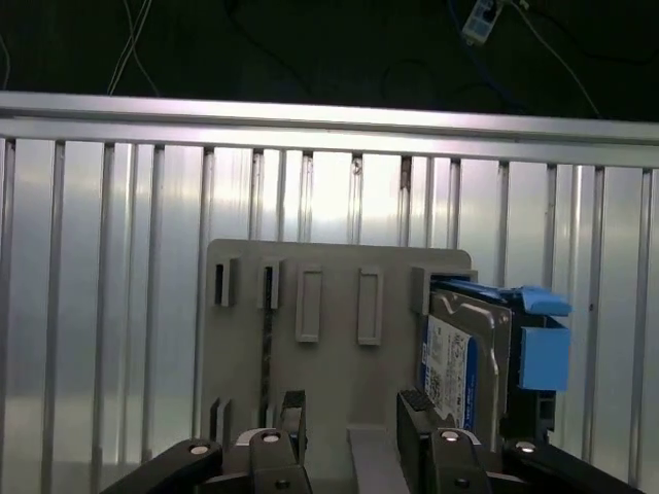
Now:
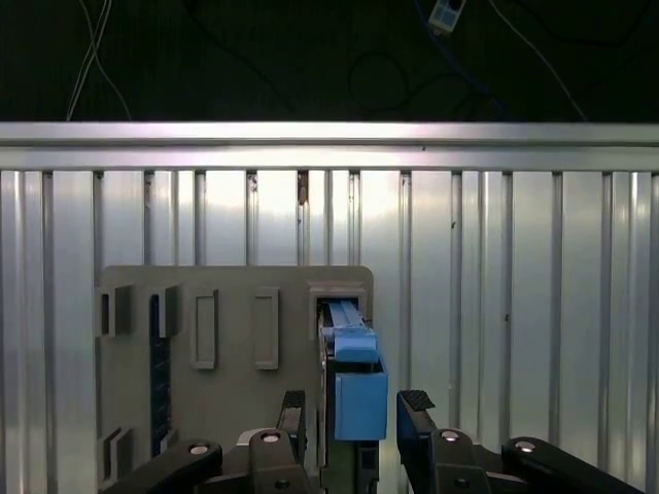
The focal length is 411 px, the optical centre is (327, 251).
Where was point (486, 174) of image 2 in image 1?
[579, 168]
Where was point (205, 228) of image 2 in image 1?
[310, 208]
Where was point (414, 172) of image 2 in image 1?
[512, 163]
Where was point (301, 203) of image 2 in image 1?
[401, 187]
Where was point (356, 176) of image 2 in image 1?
[456, 164]
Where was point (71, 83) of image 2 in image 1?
[108, 75]
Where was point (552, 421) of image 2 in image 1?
[634, 409]
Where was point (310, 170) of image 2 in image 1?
[413, 156]
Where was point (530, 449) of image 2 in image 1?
on the gripper
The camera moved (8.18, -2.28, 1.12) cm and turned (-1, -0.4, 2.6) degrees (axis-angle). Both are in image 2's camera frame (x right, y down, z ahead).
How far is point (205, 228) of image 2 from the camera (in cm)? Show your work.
Match in image 1: (310, 208)
Lens distortion: small
Without the rotation = (310, 208) rotated by (1, 0.4, -2.6) degrees = (311, 202)
Parallax in x = 311 - 205 = 106 px
Pixels from centre = 311 - 327 = -16 px
Depth = (focal length · move right - pixels from centre · move ahead) / parallax = (411 · 8.18 - (-16) · 1.12) / 106 = (3361.98 - (-17.92)) / 106 = 3379.9 / 106 = 31.9 cm
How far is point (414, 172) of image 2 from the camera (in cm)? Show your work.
Match in image 1: (512, 163)
Lens distortion: small
Without the rotation = (512, 163) rotated by (1, 0.4, -2.6) degrees = (512, 147)
Parallax in x = 512 - 414 = 98 px
Pixels from centre = 512 - 327 = 185 px
Depth = (focal length · move right - pixels from centre · move ahead) / parallax = (411 · 8.18 - 185 · 1.12) / 98 = (3361.98 - 207.2) / 98 = 3154.78 / 98 = 32.2 cm
